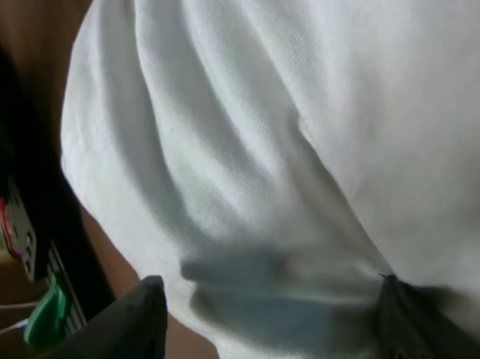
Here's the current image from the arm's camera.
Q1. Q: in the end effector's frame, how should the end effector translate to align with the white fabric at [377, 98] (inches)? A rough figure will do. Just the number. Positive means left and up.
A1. -1, +2

